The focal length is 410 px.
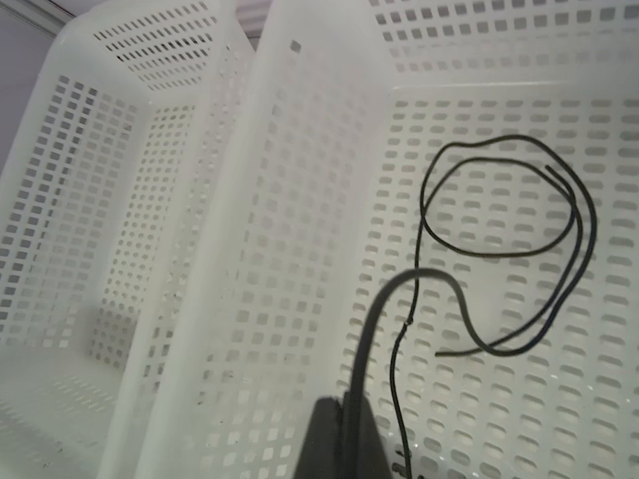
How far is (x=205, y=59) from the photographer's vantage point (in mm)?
373

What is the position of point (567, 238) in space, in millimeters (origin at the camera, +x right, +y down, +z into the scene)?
(139, -1, 223)

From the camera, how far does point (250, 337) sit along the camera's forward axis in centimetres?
25.0

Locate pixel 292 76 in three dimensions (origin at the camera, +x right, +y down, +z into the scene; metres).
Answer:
(-0.017, -0.096, 0.246)

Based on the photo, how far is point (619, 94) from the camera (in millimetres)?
219

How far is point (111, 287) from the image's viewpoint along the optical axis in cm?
43.9

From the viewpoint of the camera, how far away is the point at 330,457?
0.078 m

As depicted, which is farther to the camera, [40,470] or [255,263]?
[40,470]

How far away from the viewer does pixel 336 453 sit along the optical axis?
0.079 meters

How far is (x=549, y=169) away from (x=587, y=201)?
0.086 ft

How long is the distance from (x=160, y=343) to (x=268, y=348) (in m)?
0.062

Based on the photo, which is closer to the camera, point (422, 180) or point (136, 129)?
point (422, 180)

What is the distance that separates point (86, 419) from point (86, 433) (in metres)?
0.020

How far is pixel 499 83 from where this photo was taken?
254 millimetres

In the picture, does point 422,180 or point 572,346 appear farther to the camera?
point 422,180

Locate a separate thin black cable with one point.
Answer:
(506,210)

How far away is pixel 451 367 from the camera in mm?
246

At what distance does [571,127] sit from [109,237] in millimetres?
438
